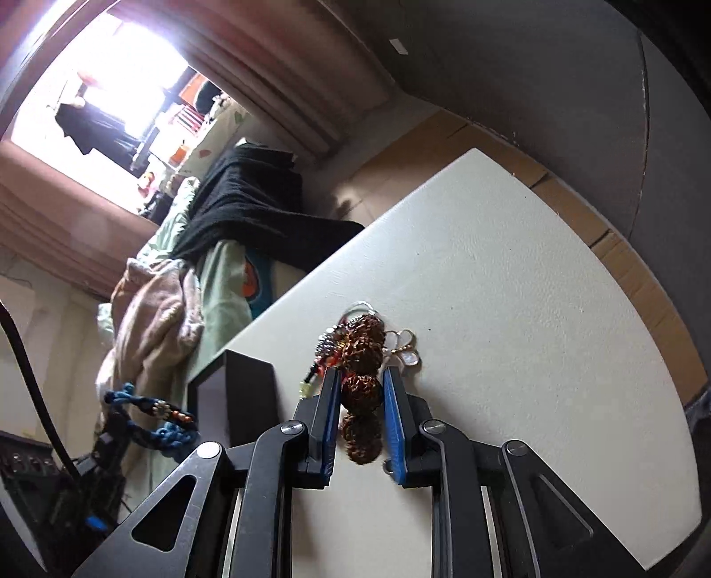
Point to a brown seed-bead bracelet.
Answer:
(362,378)

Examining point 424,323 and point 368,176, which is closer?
point 424,323

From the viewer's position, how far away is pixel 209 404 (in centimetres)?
28.2

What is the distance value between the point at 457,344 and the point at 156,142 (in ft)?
6.495

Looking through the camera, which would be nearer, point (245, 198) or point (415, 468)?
point (415, 468)

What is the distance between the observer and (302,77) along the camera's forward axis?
971 millimetres

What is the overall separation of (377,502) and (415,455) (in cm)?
12.5

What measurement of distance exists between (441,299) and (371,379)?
0.300ft

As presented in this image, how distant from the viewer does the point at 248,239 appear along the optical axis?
64.3 centimetres

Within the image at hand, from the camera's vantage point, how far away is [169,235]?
3.007ft

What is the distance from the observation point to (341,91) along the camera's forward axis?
1.088m

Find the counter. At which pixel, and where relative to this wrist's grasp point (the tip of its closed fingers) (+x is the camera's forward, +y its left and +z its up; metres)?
(511, 311), offset (0.021, -0.093, 0.033)

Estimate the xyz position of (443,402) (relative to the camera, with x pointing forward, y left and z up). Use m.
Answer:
(0.159, -0.053, -0.060)

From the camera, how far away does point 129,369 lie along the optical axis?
18.30 inches

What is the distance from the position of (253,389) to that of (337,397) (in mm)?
170

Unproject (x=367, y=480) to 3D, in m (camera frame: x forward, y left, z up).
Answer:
(0.166, -0.006, -0.124)

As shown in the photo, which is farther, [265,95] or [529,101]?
[265,95]

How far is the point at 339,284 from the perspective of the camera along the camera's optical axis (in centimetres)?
25.7

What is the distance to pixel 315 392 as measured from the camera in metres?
0.228
